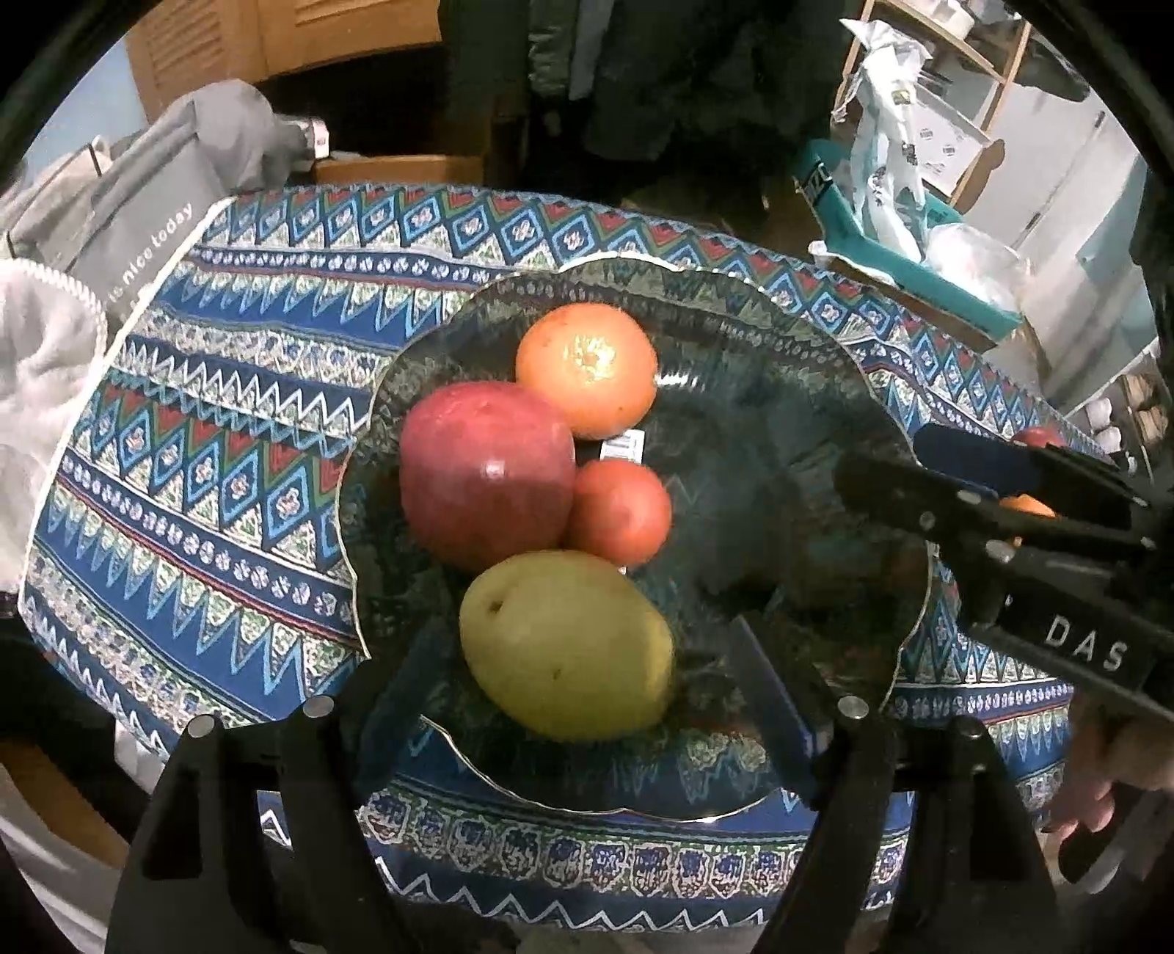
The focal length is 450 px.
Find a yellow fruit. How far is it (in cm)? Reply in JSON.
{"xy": [564, 643], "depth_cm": 11.7}
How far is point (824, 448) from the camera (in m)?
0.202
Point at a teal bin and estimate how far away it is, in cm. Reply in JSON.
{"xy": [821, 157], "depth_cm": 41.6}
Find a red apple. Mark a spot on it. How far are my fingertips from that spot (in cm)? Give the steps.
Where the fingertips would meet: at (582, 612), depth ≈ 13.1 cm
Red apple: at (486, 455), depth ≈ 14.2 cm
Forward = object depth - fingertip depth = 14.2 - 13.1 = 1.1 cm
Right of the fingertips ≈ -3.1 cm
Down from the fingertips ≈ -4.7 cm
Straight-line distance = sqrt(forward^2 + right^2 + down^2) = sqrt(1.1^2 + (-3.1)^2 + (-4.7)^2) = 5.7 cm
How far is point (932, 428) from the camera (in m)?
0.139
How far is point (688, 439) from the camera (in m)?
0.224
